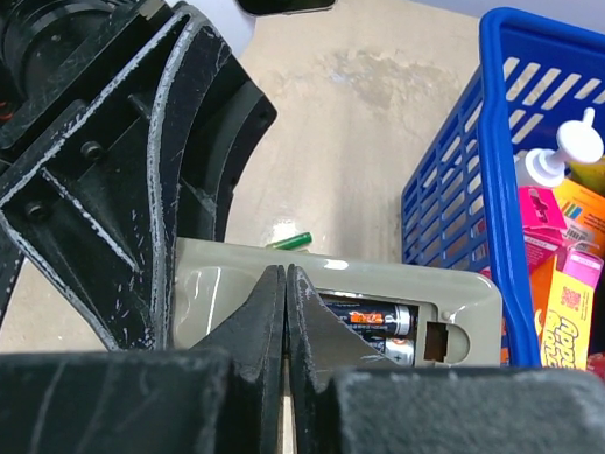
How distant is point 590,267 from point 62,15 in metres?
0.385

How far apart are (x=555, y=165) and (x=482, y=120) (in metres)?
0.087

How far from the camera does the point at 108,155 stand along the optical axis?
16.3 cm

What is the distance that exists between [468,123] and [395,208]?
0.145m

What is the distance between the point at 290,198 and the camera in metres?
0.441

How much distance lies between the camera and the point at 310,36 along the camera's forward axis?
1.730 ft

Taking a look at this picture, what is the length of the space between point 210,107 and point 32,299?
0.860 feet

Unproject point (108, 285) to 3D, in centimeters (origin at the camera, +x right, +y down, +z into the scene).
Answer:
(-6.5, 1.9, 15.1)

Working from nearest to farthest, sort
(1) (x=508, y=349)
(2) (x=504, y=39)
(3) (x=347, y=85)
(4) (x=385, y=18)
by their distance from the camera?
(1) (x=508, y=349), (2) (x=504, y=39), (3) (x=347, y=85), (4) (x=385, y=18)

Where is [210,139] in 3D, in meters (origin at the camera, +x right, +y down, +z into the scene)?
(-0.039, -0.037, 0.194)

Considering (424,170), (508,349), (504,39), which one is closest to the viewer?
(508,349)

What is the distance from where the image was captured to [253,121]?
198 mm

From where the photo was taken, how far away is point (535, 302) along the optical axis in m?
0.299

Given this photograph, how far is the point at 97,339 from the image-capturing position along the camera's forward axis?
35.5 cm

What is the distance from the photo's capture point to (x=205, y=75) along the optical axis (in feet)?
0.526

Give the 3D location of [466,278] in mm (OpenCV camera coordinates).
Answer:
(53, 17, 150)

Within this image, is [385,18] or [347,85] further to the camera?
[385,18]

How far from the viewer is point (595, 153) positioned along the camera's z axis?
0.284 metres

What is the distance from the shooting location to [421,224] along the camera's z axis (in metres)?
0.396

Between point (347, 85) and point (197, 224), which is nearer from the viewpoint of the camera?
point (197, 224)

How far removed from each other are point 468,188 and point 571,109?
0.408 feet

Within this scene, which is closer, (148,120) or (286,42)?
(148,120)

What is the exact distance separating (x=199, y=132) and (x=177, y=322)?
85 millimetres
